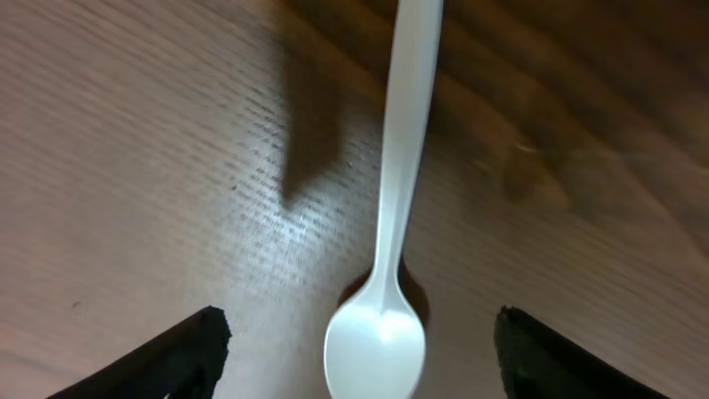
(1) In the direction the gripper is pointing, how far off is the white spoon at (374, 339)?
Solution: around 2.5 cm
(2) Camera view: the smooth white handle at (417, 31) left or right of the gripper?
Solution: right
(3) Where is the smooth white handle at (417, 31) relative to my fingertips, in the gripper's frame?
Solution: 1.6 cm right, 7.0 cm up and 3.2 cm forward
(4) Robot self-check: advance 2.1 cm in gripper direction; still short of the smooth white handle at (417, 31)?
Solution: yes
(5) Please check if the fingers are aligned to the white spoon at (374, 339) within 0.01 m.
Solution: no
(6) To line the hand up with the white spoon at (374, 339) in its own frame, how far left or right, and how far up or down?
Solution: 0.7 cm right and 3.1 cm down
